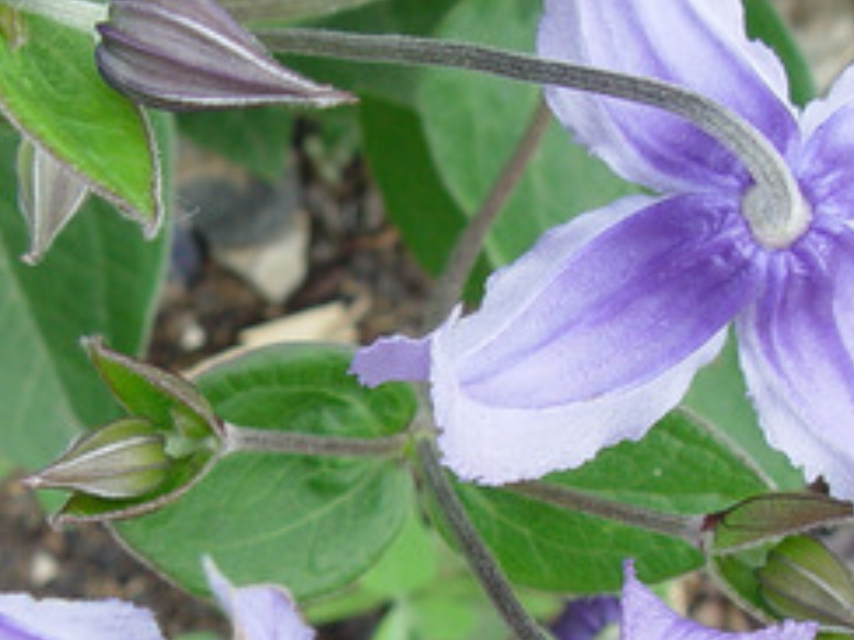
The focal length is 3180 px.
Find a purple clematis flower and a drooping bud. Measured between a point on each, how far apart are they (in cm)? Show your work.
Purple clematis flower: pixel (705, 250), depth ≈ 32.1 cm
Drooping bud: pixel (194, 54), depth ≈ 30.2 cm
Gap across the image ≈ 5.4 cm
Depth gap = 32.1 - 30.2 = 1.9 cm
Distance = sqrt(gap across the image^2 + depth gap^2) = sqrt(5.4^2 + 1.9^2) = 5.7 cm
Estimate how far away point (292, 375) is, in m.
0.366
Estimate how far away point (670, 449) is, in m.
0.359
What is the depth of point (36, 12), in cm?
31.6
